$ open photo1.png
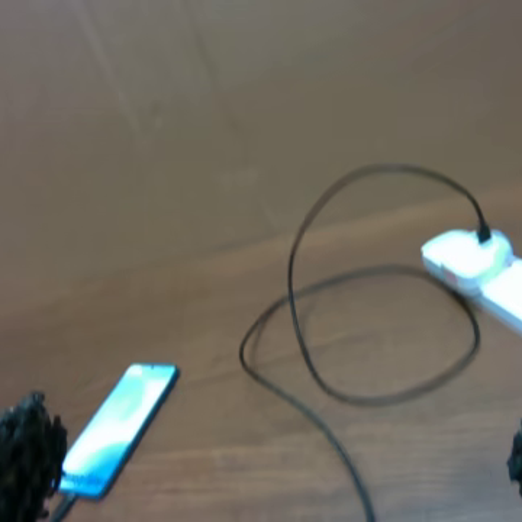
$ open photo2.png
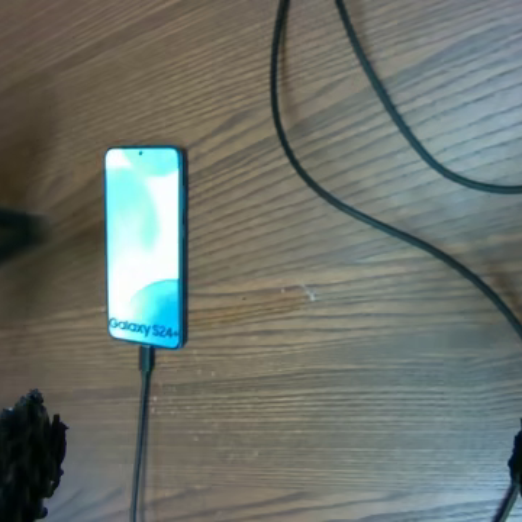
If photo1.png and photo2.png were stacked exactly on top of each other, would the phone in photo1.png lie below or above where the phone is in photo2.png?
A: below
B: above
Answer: A
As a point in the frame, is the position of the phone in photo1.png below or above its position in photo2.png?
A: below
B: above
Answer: A
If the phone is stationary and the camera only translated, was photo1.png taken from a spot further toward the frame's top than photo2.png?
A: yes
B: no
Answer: A
